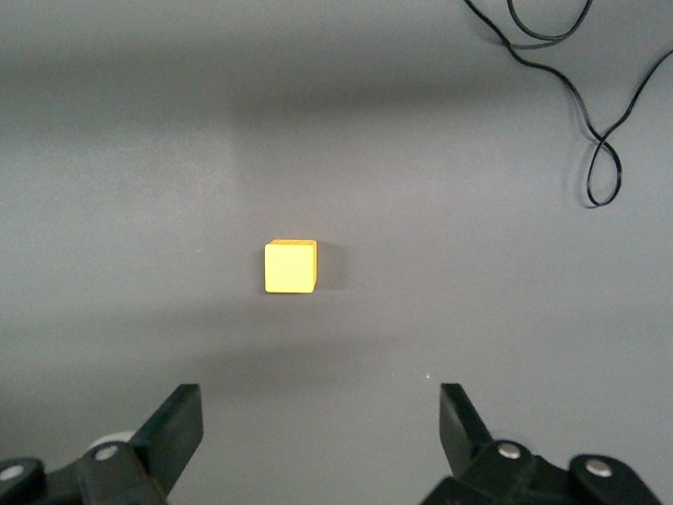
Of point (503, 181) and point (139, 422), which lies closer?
point (503, 181)

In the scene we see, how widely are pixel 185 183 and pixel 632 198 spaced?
50.6 cm

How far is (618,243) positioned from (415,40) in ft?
1.064

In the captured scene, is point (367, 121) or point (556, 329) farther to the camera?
point (556, 329)

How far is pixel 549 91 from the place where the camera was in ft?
1.448

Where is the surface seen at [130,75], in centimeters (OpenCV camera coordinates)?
(-23.0, -19.8, 44.5)

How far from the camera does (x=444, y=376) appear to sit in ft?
1.601

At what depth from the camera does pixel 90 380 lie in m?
0.495

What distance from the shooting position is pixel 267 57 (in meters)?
0.440

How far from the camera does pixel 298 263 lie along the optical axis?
42.3 cm

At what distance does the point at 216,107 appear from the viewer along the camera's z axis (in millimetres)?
449

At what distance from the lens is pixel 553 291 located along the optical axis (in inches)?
18.57

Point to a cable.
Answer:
[602, 138]

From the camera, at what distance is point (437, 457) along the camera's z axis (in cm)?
50.3

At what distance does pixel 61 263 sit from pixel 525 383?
0.571m

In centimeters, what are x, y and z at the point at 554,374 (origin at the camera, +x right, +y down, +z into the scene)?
(25.9, 14.4, 48.5)

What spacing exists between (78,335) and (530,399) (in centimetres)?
55.3

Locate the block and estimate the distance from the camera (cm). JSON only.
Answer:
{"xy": [289, 266], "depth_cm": 42.3}

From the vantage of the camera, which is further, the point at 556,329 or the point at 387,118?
the point at 556,329
